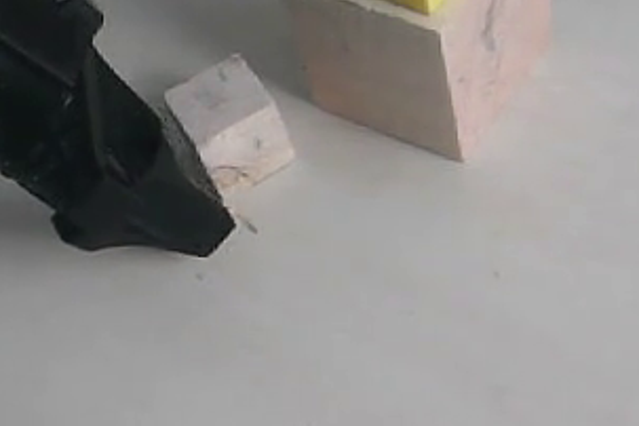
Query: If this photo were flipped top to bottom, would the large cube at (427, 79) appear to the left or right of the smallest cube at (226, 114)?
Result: right
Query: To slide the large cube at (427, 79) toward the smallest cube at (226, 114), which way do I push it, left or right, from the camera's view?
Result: left
